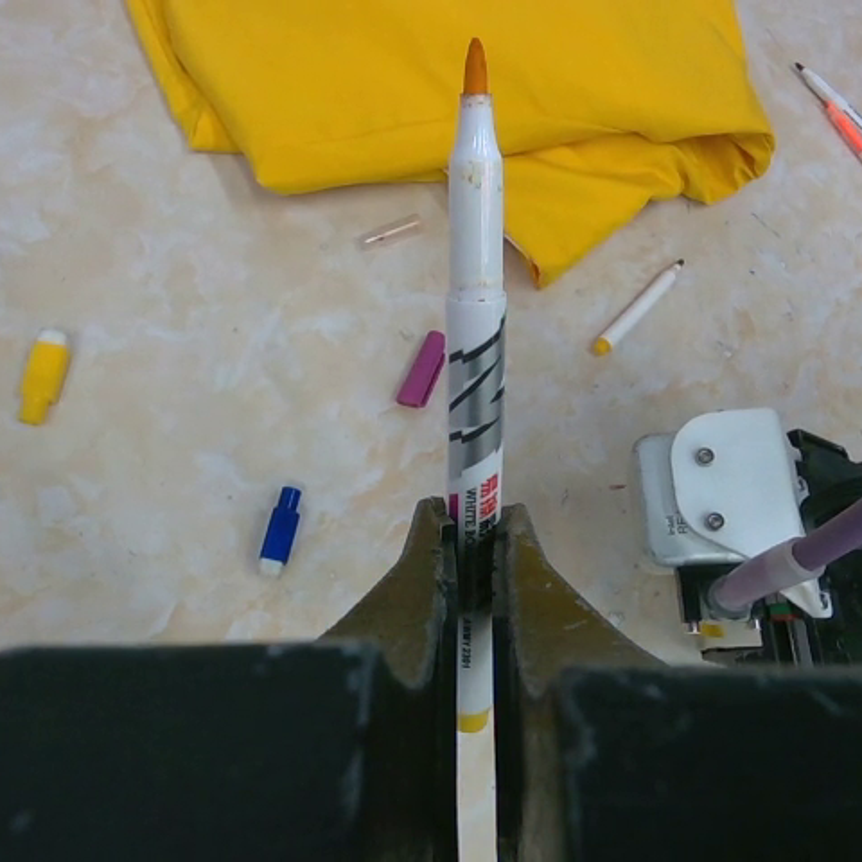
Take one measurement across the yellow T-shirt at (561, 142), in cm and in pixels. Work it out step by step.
Real span ≈ 31.9 cm
Edge pixels: (191, 142), (773, 142)
Apparent span = 773 - 191 = 582 px
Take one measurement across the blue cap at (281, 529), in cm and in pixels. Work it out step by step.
Real span ≈ 3.3 cm
Edge pixels: (272, 561), (294, 489)
Apparent span = √((294 - 272)² + (561 - 489)²) = 75 px
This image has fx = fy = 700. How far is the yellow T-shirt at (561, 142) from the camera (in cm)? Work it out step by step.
Distance = focal length · real span / apparent span = 700 · 31.9 / 582 = 38.4 cm
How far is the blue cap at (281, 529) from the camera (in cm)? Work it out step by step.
Distance = focal length · real span / apparent span = 700 · 3.3 / 75 = 30.8 cm
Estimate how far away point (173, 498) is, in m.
0.30
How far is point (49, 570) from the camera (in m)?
0.28
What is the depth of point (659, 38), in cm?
37.9
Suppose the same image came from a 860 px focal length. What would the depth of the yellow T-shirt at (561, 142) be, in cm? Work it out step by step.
Distance = focal length · real span / apparent span = 860 · 31.9 / 582 = 47.1 cm
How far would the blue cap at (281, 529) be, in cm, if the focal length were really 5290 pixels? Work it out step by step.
Distance = focal length · real span / apparent span = 5290 · 3.3 / 75 = 232.8 cm
